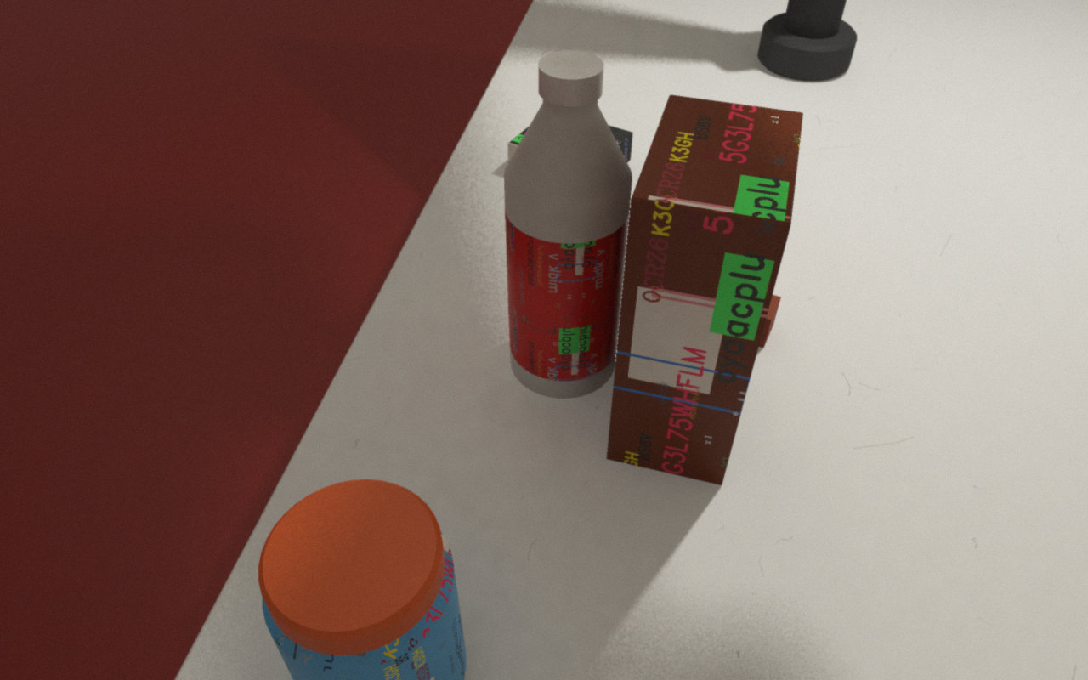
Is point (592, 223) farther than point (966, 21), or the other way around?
point (966, 21)

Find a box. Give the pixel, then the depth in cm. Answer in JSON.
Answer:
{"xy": [699, 280], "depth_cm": 34.1}

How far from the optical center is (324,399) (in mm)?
473

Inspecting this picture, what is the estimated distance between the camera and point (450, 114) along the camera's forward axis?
219.8 cm

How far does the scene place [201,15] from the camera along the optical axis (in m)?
2.68

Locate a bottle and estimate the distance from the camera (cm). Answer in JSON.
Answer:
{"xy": [566, 234], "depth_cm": 39.1}

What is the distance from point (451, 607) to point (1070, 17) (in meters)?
0.96

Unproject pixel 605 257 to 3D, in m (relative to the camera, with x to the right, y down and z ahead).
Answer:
(0.031, -0.042, 0.409)

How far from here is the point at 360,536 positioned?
0.29 metres

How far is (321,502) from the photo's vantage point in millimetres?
301

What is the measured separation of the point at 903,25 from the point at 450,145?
1.37 m

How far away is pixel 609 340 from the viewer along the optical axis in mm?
457

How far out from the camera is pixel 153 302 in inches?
64.11

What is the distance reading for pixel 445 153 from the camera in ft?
6.72

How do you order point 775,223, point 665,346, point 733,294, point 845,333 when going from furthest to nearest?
point 845,333 > point 665,346 > point 733,294 > point 775,223

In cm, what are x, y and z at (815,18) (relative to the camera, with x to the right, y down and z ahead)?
(25.2, -29.9, 74.4)

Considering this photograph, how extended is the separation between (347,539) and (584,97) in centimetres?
21.5

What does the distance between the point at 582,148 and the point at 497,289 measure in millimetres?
187

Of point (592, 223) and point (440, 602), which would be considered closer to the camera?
point (440, 602)
